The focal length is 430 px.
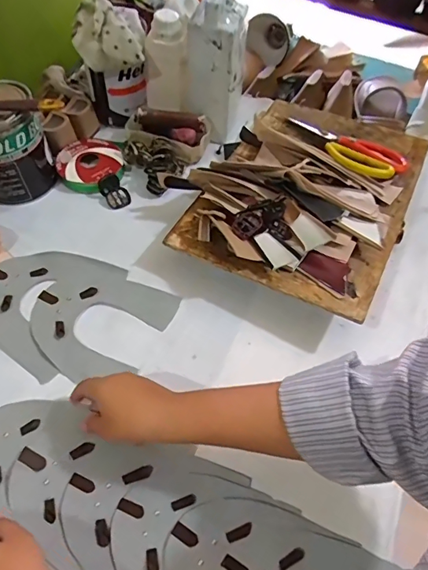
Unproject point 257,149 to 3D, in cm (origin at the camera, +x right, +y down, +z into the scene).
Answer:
(6.5, -20.3, 64.6)

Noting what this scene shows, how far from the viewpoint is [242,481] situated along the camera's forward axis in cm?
44.2

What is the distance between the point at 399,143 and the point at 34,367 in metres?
0.61

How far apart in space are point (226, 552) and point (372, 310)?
32.9 cm

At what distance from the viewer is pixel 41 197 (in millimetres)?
635

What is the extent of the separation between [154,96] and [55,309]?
14.72 inches

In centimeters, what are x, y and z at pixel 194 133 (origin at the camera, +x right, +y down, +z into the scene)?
(-3.0, -23.2, 66.3)

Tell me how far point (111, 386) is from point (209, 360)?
136 mm

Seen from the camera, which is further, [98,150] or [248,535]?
[98,150]

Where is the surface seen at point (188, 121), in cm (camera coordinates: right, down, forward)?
(-4.0, -25.2, 66.7)

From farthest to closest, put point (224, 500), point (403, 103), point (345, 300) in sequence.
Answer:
point (403, 103) > point (345, 300) > point (224, 500)

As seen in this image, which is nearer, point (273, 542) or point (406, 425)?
point (406, 425)

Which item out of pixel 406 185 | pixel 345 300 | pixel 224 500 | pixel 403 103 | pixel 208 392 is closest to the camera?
pixel 208 392

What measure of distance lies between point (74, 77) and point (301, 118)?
1.268 ft

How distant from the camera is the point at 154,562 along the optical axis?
1.302ft

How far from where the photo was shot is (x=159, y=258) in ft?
1.90

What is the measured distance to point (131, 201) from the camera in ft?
2.08

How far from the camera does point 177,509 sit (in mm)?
423

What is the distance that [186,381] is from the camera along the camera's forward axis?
49.7 centimetres

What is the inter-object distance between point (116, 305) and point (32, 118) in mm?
265

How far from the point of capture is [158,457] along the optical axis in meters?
0.44

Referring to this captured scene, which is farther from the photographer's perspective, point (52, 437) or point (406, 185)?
point (406, 185)
